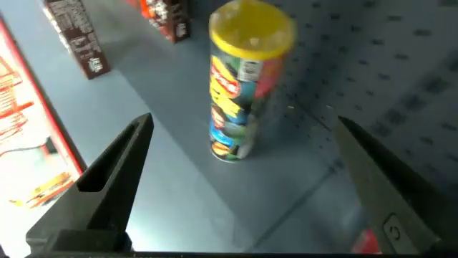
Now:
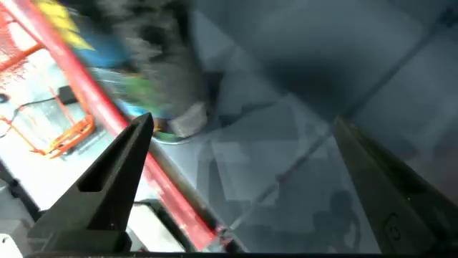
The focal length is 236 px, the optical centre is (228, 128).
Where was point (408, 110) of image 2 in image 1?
[316, 226]
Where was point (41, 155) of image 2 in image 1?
[18, 205]
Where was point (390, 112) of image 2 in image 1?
[303, 227]
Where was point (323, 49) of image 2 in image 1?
[263, 173]
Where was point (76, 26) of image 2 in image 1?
moved
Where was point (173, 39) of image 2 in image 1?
moved
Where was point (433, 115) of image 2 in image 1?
[332, 231]
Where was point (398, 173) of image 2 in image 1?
on the gripper
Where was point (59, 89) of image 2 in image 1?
[48, 138]
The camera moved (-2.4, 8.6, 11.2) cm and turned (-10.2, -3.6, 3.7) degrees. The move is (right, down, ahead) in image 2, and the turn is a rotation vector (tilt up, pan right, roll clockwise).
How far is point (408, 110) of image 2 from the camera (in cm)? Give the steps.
In image 1: (316, 226)
Lens distortion: small
Corrected for the turn = (316, 226) rotated by (10.2, 3.6, -3.7) degrees = (333, 175)
Shift in x = 333 − 408 = -75 px
Pixels from centre = 333 − 228 = 105 px
Depth = (focal length × move right − pixels from centre × move ahead) / shift = (236 × (-2.4) − 105 × 11.2) / (-75) = (-566.4 − 1176) / (-75) = -1742.4 / (-75) = 23.2 cm
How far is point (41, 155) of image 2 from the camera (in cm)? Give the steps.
In image 1: (18, 205)
Lens distortion: small
Corrected for the turn = (18, 205) rotated by (10.2, 3.6, -3.7) degrees = (55, 170)
Shift in y = 170 − 155 = 15 px
Pixels from centre = 170 − 128 = 42 px
Depth = (focal length × move down − pixels from centre × move ahead) / shift = (236 × 8.6 − 42 × 11.2) / 15 = (2029.6 − 470.4) / 15 = 1559.2 / 15 = 103.9 cm
